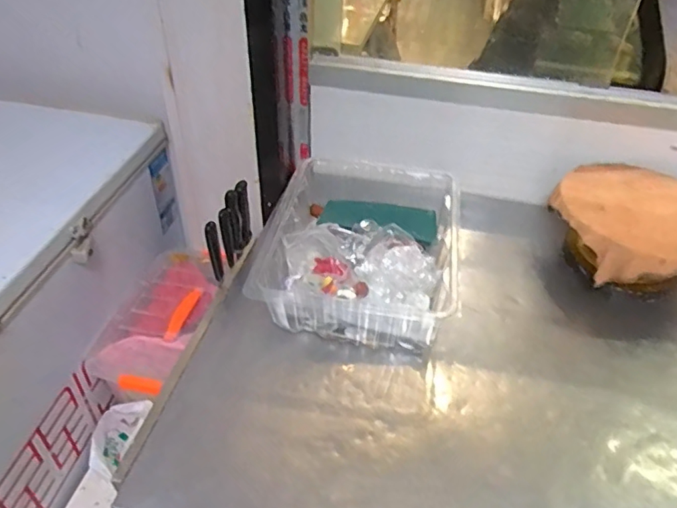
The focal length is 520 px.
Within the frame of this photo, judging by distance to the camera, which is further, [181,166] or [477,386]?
[181,166]

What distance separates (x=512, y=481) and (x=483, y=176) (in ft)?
2.140

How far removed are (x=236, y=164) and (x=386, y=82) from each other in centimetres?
35.1

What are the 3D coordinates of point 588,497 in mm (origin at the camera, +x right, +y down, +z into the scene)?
(307, 299, 625)

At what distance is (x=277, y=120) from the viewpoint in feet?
3.471

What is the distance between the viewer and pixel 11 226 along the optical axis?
3.857 feet

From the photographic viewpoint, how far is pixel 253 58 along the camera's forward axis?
95.8cm

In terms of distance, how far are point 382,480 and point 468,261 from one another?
0.439m

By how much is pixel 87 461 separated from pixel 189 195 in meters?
0.595

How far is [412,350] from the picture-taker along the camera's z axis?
0.796 metres

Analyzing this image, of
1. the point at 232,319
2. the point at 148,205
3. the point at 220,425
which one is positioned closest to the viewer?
the point at 220,425

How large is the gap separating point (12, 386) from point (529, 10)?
1799 millimetres

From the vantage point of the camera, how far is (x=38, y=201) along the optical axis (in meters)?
1.162

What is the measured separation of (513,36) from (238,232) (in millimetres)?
1381

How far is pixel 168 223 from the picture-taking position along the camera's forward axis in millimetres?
1279

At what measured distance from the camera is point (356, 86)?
106.2 centimetres

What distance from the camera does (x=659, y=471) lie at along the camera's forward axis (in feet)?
2.160

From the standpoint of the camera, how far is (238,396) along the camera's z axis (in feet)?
2.344

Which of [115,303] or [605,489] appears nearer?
[605,489]

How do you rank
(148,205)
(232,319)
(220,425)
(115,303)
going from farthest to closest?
(148,205) > (115,303) > (232,319) > (220,425)

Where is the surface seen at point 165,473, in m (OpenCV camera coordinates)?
(-0.208, 0.265, 0.634)

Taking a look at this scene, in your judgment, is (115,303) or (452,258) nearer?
(452,258)

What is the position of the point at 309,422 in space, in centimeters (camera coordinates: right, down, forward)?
(-3.7, 22.4, 69.0)
